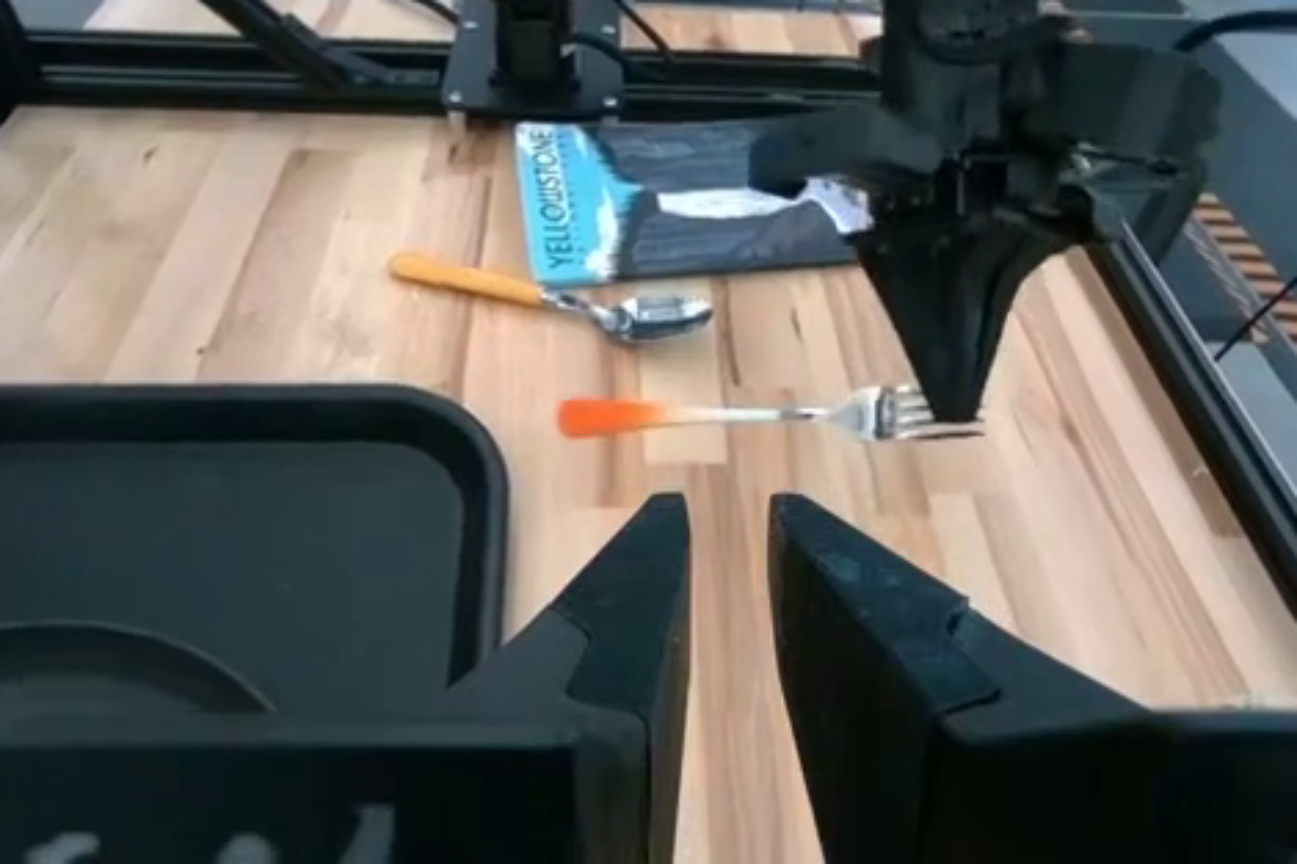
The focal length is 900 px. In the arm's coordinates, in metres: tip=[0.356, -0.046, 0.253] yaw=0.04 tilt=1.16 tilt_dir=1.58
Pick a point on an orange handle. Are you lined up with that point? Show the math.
Orange handle: at (418, 269)
Going straight down, the gripper lands: below the picture
Error right in the picture ~ -0.131 m
Error up in the picture ~ 0.353 m
Picture right, in the arm's axes = (cos(yaw), sin(yaw)) = (cos(0.04), sin(0.04)) = (0.999, 0.040)
Picture up, in the arm's axes = (-sin(yaw), cos(yaw)) = (-0.040, 0.999)
Move = error right * picture right + error up * picture up = -0.131 * (0.999, 0.040) + 0.353 * (-0.040, 0.999) = (-0.145, 0.347) m
New position = tip + move = (0.356, -0.046) + (-0.145, 0.347) = (0.211, 0.301) m
Distance to move = sqrt((-0.145)**2 + 0.347**2) = 0.376 m
Lined up (within 0.02 m)? 0.376 >= 0.02, so no
